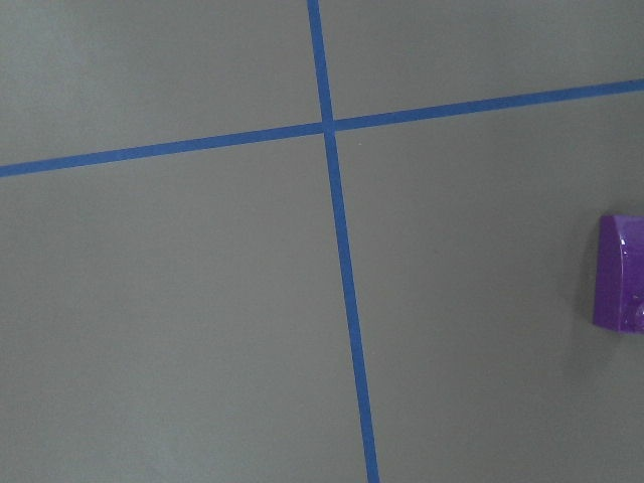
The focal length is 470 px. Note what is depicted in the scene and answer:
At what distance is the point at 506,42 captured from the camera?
0.41m

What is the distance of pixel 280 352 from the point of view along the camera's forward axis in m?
0.41

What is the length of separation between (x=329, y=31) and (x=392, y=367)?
301 millimetres

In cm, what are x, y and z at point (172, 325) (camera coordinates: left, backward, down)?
(13.3, -41.4, 7.2)

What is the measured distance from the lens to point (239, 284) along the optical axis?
1.355 ft

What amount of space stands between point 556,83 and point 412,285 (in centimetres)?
21.7

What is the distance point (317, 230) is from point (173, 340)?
0.16 m

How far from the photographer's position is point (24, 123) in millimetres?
421

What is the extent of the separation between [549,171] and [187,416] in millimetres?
382

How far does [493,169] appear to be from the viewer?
1.337 ft

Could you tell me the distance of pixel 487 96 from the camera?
1.340 ft

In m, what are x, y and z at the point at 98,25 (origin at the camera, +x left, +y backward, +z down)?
(0.202, -0.420, -0.197)

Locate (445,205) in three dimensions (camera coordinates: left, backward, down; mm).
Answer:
(-107, -408, -34)

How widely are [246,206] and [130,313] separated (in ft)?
0.46

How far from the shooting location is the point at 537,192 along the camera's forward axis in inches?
16.00

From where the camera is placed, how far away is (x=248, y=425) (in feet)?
1.35

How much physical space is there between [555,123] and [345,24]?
20.3 centimetres

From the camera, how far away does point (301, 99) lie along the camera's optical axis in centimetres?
41.3
